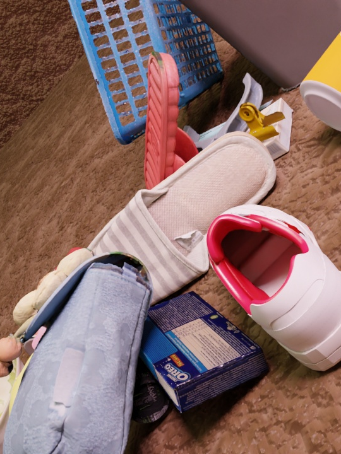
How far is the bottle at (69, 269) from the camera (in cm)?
81.6
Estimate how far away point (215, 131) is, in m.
0.80
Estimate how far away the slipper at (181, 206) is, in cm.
64.0
